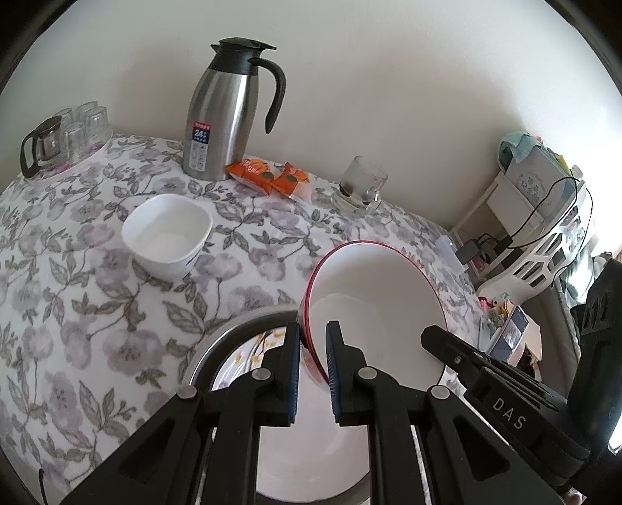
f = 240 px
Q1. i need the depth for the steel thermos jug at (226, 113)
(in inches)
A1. approx. 12.7 inches

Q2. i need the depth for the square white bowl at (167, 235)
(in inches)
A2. approx. 12.0 inches

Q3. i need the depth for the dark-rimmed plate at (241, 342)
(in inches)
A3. approx. 8.3 inches

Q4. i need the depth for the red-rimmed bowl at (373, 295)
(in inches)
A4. approx. 7.4 inches

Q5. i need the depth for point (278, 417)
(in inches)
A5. approx. 2.5 inches

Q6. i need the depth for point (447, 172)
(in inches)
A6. approx. 22.7 inches

